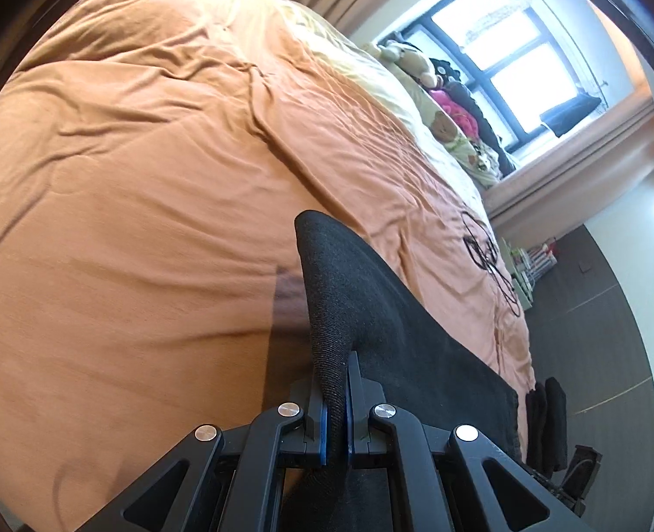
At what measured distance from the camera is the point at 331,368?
0.093m

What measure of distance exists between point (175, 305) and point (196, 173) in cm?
14.1

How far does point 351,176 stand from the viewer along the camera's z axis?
41.8 centimetres

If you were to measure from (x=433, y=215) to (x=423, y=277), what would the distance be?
0.626 ft

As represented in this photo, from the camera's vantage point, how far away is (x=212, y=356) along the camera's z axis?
0.168 m

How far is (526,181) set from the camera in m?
1.287

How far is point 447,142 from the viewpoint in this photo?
1410 millimetres

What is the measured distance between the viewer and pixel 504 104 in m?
1.747

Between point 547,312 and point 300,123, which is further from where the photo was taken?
point 547,312

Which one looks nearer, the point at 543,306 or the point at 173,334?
the point at 173,334

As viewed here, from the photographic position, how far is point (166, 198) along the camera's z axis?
0.201 meters

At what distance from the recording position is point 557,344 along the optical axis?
120.2cm

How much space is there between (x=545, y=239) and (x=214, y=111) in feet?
7.032

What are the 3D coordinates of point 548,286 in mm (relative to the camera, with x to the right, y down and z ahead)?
(1632, 111, 1460)

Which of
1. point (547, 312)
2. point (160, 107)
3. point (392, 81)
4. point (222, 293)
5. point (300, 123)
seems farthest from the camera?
point (547, 312)

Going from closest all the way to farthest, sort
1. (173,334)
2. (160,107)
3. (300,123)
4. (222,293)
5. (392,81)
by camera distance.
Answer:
(173,334) < (222,293) < (160,107) < (300,123) < (392,81)

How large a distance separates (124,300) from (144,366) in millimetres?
48

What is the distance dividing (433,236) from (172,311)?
0.492 metres

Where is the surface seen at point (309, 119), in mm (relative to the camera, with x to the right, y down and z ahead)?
(-31, -257, 416)

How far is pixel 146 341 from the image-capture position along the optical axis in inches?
5.58

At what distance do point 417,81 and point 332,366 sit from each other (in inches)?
65.32

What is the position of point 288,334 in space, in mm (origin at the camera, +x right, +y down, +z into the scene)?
(-33, 57, 217)

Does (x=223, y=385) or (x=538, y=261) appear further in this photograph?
(x=538, y=261)
